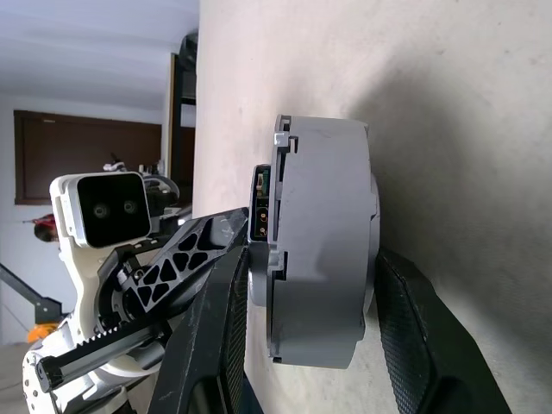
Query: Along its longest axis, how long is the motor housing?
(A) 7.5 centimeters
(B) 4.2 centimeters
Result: A
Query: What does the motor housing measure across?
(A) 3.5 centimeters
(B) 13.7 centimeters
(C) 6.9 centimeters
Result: A
